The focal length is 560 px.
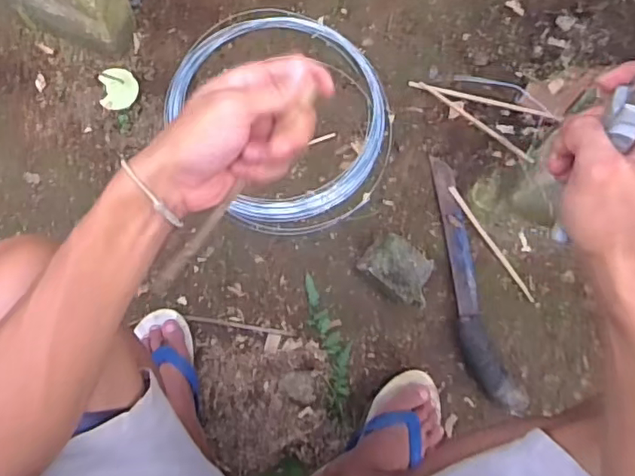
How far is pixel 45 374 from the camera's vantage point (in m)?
0.353

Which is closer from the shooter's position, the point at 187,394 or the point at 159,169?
the point at 159,169

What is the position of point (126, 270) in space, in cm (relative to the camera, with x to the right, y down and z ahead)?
(-12.9, 2.1, 36.6)

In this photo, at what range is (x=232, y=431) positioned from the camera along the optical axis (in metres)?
0.825

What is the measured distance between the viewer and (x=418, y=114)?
960 mm

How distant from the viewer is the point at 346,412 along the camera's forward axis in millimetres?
850

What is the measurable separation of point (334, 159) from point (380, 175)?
0.261 ft

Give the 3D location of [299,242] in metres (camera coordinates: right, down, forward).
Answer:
(-0.032, 0.004, 0.894)

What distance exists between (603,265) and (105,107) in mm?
782

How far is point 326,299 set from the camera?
87.2 cm

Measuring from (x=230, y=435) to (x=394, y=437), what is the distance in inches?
9.01

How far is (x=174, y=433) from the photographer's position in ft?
1.711

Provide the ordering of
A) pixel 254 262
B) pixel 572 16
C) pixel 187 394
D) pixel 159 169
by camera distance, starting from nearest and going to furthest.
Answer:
pixel 159 169, pixel 187 394, pixel 254 262, pixel 572 16

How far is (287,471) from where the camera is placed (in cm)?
82.7

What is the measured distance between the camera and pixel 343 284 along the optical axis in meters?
0.877

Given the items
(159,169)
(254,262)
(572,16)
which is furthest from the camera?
(572,16)

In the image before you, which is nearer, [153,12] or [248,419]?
[248,419]

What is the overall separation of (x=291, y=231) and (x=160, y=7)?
0.463m

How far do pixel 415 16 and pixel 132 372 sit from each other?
2.579ft

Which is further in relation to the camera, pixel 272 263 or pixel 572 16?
pixel 572 16

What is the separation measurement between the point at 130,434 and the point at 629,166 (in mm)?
413

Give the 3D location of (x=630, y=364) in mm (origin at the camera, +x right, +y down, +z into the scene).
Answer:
(192, 76, 381)

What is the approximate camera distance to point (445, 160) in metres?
0.954
